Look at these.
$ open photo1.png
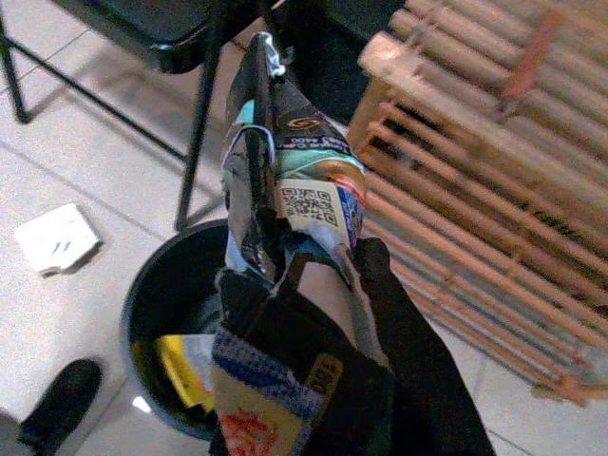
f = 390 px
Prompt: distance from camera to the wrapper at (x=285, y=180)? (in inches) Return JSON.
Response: {"result_in": 3.5}

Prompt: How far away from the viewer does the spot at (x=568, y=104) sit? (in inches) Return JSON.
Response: {"result_in": 15.5}

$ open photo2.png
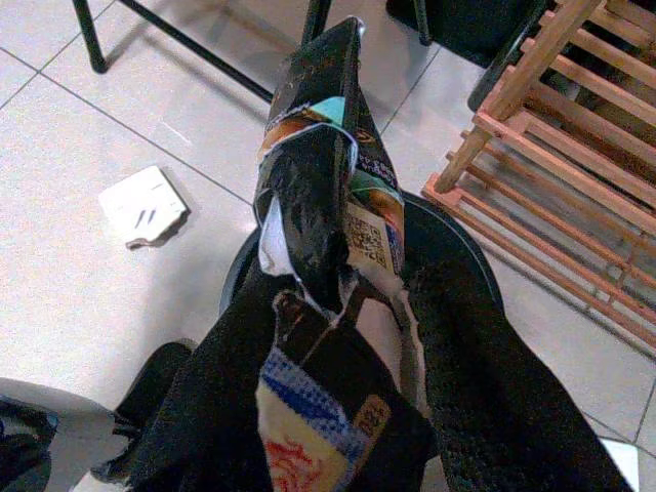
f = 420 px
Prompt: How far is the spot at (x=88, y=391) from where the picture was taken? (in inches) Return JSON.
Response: {"result_in": 22.3}

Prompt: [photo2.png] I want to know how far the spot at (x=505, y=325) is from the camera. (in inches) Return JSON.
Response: {"result_in": 2.9}

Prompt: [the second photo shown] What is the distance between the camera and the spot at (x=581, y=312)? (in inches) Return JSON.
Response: {"result_in": 25.1}

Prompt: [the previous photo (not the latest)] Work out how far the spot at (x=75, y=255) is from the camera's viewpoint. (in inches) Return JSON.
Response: {"result_in": 25.8}

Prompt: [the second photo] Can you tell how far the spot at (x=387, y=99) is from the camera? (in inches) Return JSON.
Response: {"result_in": 28.5}

